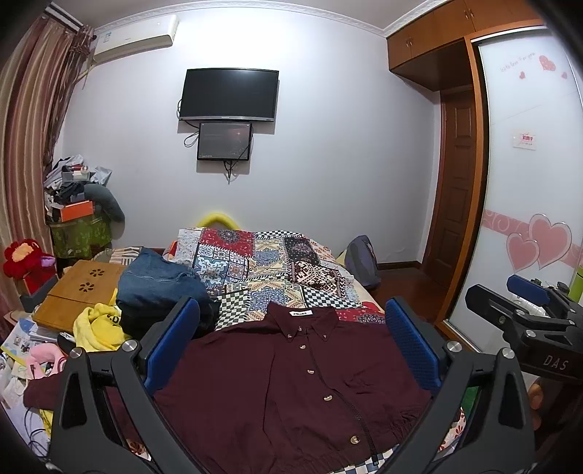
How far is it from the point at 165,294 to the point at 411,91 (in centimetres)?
254.6

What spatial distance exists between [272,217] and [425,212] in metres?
1.661

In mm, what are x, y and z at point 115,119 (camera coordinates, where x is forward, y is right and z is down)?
(1254, -1490, -972)

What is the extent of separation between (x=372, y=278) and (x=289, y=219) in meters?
0.845

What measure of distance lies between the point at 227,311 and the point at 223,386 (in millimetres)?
318

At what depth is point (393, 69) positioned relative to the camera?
1551mm

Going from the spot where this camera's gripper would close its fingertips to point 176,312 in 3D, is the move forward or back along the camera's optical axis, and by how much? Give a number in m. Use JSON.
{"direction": "back", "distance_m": 0.040}

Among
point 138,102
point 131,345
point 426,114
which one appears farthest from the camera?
point 426,114

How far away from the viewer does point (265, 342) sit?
457 mm

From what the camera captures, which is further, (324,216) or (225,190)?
(324,216)

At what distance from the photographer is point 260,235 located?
1.118 metres

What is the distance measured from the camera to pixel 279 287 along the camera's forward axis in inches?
27.57

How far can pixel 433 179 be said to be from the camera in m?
2.022

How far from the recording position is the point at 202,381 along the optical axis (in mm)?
314

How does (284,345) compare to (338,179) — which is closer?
(284,345)

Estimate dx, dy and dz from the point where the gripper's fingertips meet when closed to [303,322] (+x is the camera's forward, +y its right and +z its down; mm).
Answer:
(409, 28, 187)

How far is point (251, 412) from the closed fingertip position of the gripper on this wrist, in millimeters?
253

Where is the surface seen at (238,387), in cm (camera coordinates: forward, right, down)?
(30.0, -8.9, 25.1)

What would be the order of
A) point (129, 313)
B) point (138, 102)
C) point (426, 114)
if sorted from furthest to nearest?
1. point (426, 114)
2. point (138, 102)
3. point (129, 313)

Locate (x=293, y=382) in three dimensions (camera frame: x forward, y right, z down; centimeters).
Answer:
(32.2, 0.1, 25.0)

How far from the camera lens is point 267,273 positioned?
853 mm

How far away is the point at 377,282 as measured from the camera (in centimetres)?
176.5

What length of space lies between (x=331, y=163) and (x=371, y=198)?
0.499 m

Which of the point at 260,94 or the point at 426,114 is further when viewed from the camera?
the point at 426,114

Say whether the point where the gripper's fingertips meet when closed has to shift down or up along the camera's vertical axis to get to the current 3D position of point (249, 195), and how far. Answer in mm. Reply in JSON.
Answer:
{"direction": "up", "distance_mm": 346}

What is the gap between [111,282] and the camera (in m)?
0.693

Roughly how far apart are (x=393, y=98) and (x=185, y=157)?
194.8 centimetres
